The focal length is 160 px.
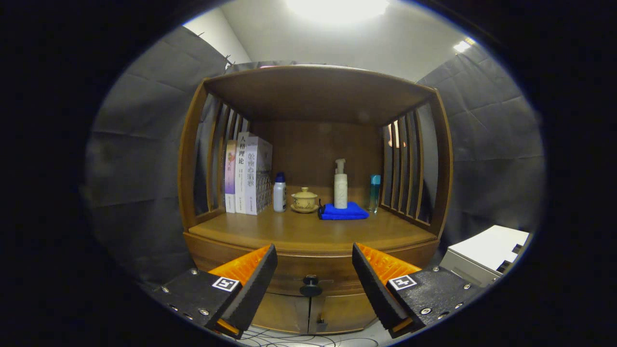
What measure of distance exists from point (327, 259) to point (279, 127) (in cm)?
53.2

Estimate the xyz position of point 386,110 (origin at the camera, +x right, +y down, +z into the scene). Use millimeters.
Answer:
(221, -236, 389)

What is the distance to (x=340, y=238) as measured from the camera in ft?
0.965

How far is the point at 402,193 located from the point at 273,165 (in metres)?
0.462

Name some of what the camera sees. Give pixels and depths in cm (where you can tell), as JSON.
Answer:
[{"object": "saucer", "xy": [304, 210], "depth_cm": 46.3}, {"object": "countertop stand books", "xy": [248, 175], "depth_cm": 40.7}, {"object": "blue cap", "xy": [280, 177], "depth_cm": 46.3}, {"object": "dark round knob", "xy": [310, 286]}, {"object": "pump bottle", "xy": [340, 185], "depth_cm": 49.8}, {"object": "teal bottle", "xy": [375, 193], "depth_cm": 49.2}]

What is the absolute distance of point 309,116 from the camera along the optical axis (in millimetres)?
515

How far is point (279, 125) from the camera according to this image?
56.8 centimetres

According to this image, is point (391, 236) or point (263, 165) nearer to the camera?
point (391, 236)

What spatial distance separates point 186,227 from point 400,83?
559mm

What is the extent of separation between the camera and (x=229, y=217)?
14.68 inches

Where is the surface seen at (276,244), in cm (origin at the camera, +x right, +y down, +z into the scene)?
(-6.5, 13.4, 25.8)

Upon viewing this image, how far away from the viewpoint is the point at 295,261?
23.3 centimetres

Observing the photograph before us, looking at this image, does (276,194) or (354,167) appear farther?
(354,167)

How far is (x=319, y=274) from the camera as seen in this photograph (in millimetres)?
231

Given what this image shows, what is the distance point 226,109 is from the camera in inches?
14.38

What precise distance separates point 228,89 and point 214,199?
0.326 meters

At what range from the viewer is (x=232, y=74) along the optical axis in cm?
22.4

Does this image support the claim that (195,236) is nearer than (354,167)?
Yes
